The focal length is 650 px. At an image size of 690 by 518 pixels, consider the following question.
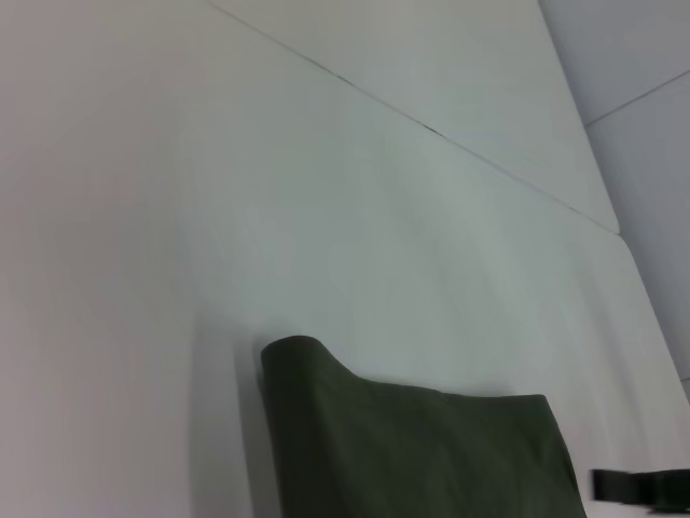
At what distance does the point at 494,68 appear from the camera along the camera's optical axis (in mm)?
730

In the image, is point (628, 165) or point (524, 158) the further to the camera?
point (628, 165)

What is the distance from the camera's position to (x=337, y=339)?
0.344m

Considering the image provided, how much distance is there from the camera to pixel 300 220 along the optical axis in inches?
14.19

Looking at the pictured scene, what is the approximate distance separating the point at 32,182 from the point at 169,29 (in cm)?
13.3

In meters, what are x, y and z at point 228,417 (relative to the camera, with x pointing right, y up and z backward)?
(-0.045, -0.063, -0.271)

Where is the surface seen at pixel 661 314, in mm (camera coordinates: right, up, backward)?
(416, -66, -855)

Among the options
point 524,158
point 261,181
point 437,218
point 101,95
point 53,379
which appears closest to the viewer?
point 53,379

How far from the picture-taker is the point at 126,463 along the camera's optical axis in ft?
0.759

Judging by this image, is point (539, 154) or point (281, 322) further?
point (539, 154)

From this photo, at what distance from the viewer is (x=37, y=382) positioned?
0.718 ft

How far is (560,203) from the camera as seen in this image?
0.725m

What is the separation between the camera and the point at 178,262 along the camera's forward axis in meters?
0.284

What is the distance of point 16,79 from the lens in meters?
0.260

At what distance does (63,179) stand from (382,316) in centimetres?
19.4

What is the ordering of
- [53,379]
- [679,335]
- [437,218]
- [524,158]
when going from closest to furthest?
[53,379] < [437,218] < [524,158] < [679,335]

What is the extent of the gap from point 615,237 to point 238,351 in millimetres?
680

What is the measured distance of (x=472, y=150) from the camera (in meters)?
0.593

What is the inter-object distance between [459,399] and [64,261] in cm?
23.8

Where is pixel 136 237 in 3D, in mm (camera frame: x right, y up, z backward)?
(-83, 10, -272)

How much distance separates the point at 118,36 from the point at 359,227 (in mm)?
171

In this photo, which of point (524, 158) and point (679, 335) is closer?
point (524, 158)

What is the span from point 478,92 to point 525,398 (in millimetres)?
342
